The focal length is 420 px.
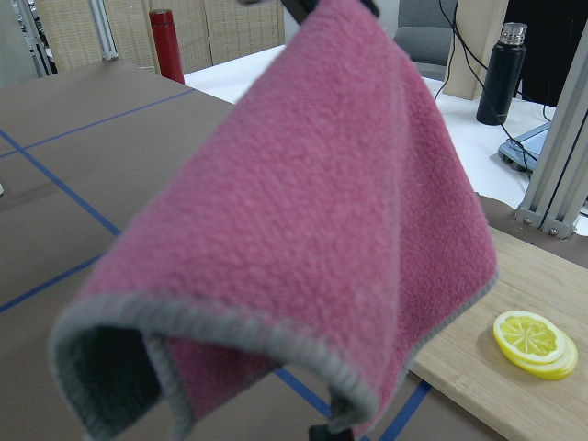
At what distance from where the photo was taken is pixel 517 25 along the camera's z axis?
94.4 cm

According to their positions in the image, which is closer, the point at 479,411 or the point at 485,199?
the point at 479,411

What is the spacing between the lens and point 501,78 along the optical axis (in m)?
1.00

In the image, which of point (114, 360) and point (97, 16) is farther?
point (97, 16)

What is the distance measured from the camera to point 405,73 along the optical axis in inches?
4.99

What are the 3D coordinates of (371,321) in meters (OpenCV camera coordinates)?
(0.016, 0.022, 0.091)

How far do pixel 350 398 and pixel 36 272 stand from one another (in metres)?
0.54

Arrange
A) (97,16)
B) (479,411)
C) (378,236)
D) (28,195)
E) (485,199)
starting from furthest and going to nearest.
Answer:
(97,16)
(28,195)
(485,199)
(479,411)
(378,236)

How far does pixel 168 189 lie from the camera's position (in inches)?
3.68

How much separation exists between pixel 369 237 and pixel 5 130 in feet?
3.27

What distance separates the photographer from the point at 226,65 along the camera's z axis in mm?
1474

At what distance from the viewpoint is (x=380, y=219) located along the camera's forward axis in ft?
0.32

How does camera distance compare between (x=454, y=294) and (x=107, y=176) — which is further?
(x=107, y=176)

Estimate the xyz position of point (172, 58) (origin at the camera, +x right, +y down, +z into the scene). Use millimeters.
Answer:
(-356, -466, 1231)

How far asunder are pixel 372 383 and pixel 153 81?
1116mm

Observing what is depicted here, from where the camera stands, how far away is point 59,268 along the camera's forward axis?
1.727 ft

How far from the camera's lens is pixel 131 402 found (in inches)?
4.23

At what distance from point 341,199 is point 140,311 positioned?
4.6cm

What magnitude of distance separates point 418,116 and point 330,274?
7.4cm

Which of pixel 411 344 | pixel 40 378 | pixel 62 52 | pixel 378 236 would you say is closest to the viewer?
pixel 378 236

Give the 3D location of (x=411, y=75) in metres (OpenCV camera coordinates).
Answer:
(0.035, -0.043, 0.128)

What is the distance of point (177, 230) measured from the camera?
8.2cm
